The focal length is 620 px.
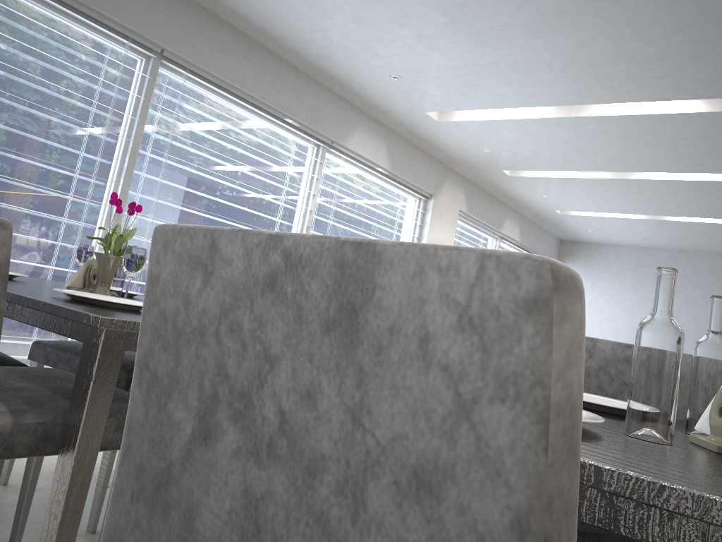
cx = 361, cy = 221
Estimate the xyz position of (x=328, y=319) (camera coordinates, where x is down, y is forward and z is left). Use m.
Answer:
(0.06, 0.39, 0.02)

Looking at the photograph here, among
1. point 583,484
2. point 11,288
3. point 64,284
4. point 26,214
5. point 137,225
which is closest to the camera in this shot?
point 583,484

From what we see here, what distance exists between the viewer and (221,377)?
0.46 m

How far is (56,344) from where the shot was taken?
1.96 metres

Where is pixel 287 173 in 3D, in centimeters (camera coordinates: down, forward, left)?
(-39, 510, 60)

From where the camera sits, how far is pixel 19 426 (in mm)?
1024

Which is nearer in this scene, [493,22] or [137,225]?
[493,22]

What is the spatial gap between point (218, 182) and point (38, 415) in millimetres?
3548

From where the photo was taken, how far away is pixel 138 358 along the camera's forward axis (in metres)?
0.53

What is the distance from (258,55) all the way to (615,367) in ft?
12.3

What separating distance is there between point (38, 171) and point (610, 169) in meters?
4.86

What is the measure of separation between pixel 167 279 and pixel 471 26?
351 cm

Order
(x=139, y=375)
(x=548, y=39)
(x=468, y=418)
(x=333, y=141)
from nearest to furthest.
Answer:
(x=468, y=418) → (x=139, y=375) → (x=548, y=39) → (x=333, y=141)

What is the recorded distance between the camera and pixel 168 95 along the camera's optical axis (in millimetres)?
4134

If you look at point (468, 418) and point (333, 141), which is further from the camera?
point (333, 141)

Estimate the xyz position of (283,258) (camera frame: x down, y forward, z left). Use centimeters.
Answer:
(2, 42, 5)

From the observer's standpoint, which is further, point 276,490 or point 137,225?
point 137,225

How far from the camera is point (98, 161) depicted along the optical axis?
3.65 meters

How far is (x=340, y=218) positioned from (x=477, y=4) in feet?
8.79

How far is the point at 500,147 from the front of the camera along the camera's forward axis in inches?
233

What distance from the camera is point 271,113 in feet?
15.8

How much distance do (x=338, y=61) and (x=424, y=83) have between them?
0.67 m

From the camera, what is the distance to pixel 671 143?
4.99m
